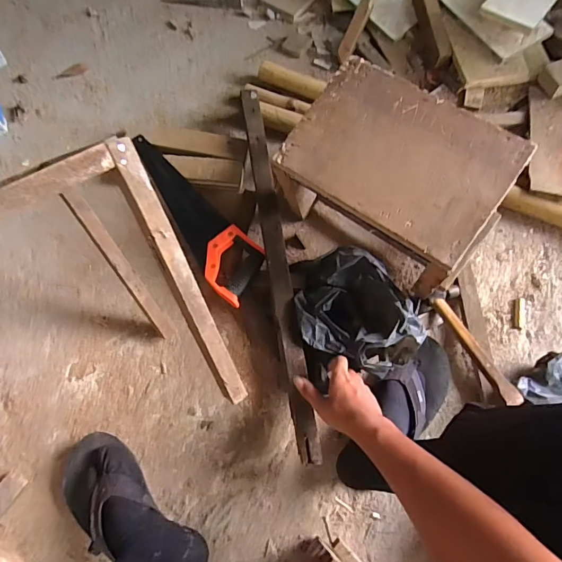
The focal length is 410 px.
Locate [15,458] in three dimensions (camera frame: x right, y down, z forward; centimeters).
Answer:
(-43.1, 28.8, 66.3)

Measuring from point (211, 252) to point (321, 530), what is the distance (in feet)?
1.677

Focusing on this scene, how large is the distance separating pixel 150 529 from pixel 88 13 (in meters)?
1.245

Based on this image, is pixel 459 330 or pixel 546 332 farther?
pixel 546 332

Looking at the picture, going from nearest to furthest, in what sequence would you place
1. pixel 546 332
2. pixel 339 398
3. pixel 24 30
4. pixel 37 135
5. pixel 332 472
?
pixel 339 398 → pixel 332 472 → pixel 546 332 → pixel 37 135 → pixel 24 30

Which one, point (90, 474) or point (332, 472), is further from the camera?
point (332, 472)

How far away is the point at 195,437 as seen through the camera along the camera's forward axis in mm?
679

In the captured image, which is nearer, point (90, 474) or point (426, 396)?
point (90, 474)

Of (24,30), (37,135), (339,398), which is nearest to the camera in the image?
(339,398)

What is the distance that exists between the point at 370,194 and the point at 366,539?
0.551 m

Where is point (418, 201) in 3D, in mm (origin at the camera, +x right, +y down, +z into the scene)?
(202, -116, 598)

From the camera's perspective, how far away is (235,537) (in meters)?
0.652

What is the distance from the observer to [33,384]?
27.97 inches

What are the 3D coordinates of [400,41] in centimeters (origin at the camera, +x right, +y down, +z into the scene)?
(30.0, -60.1, 102.2)

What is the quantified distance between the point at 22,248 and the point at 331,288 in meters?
0.616

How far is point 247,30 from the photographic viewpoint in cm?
107.5

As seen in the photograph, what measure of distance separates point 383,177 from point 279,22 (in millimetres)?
725

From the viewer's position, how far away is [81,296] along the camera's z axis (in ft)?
2.547

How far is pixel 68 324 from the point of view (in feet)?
2.471

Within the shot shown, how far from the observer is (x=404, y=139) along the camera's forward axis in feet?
2.050

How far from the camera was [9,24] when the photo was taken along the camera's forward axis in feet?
3.557

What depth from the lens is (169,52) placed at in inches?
40.68

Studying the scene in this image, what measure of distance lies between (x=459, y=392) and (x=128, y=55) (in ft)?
3.599
